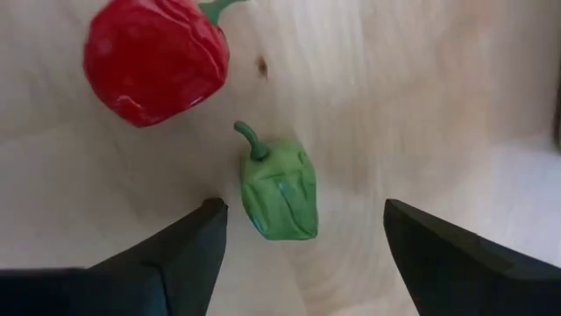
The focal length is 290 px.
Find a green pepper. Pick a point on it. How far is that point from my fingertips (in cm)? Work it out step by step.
Where the fingertips would meet: at (310, 208), depth ≈ 10.9 cm
Green pepper: at (280, 195), depth ≈ 8.4 cm
Forward = object depth − fingertip depth = 8.4 − 10.9 = -2.5 cm
Right of the fingertips ≈ -1.1 cm
Down from the fingertips ≈ -0.8 cm
Straight-line distance = √(forward² + right² + down²) = √((-2.5)² + (-1.1)² + (-0.8)²) = 2.8 cm
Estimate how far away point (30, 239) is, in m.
0.097
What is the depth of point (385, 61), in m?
0.099
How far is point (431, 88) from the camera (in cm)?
10.7
